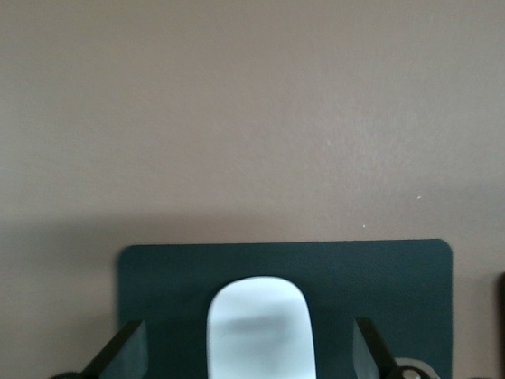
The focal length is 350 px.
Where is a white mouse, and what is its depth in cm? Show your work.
Location: (260, 338)
Endpoints: (206, 341), (313, 341)
Size in pixels = 313 − 206 = 107 px
Actual size ≈ 6.0 cm
Distance = focal length × actual size / size in pixels = 350 × 6.0 / 107 = 19.6 cm
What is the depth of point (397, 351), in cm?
22.3
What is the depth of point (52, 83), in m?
0.200
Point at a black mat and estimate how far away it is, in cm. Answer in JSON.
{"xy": [163, 280], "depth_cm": 20.8}
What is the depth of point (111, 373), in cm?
11.9
